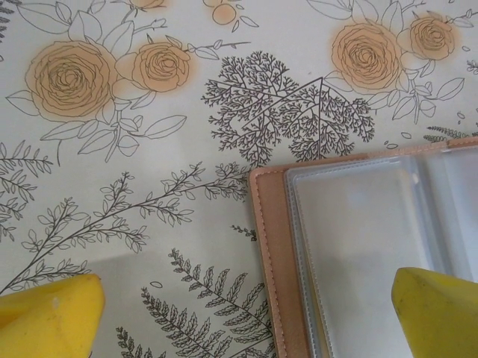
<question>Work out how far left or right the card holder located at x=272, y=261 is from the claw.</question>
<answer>Around 1.2 centimeters right.</answer>
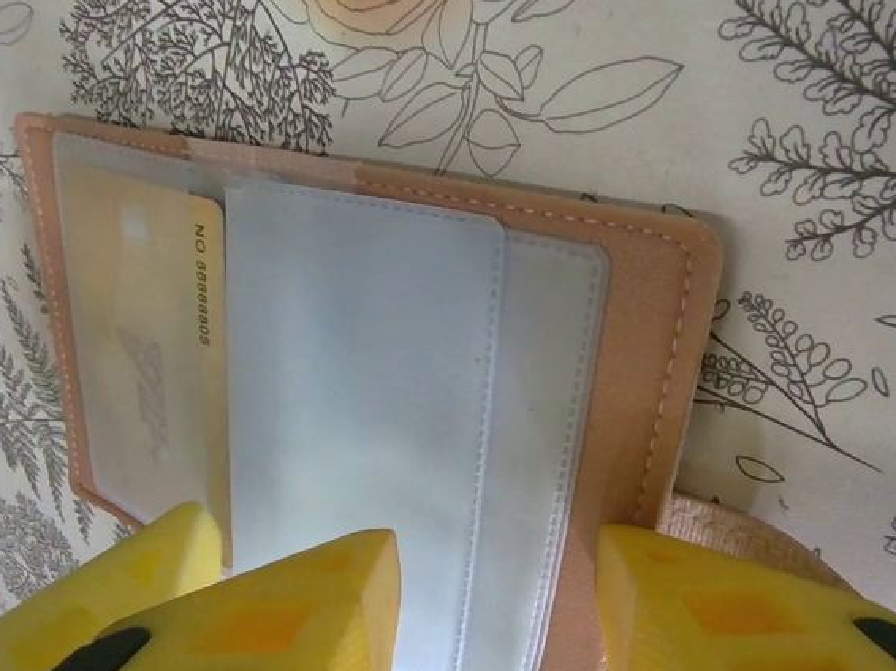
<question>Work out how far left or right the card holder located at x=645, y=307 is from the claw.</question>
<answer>Around 2.0 centimeters right.</answer>
